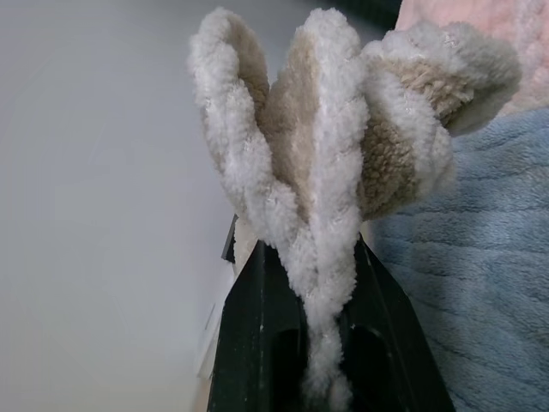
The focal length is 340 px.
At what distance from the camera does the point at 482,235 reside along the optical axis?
0.311ft

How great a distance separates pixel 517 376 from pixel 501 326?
0.036ft

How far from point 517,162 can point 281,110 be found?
69mm

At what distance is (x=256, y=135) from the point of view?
0.066 meters

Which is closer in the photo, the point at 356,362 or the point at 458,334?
the point at 356,362

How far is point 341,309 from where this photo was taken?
0.061 meters

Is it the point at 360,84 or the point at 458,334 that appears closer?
the point at 360,84

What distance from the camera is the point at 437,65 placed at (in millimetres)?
69

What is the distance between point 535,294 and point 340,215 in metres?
0.055

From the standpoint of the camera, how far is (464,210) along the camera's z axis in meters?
0.102

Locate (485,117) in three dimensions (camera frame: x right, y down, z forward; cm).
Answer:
(4.9, -2.0, 7.7)

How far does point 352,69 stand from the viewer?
0.064 m

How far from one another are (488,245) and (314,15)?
0.075 meters

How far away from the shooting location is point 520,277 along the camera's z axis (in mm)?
82

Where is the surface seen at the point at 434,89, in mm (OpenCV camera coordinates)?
(34, -24, 70)

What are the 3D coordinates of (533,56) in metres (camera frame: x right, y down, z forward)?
(0.089, -0.051, 0.115)

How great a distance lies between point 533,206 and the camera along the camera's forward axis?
0.085 m

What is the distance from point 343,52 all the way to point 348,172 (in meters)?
0.023

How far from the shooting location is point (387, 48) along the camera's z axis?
76 mm
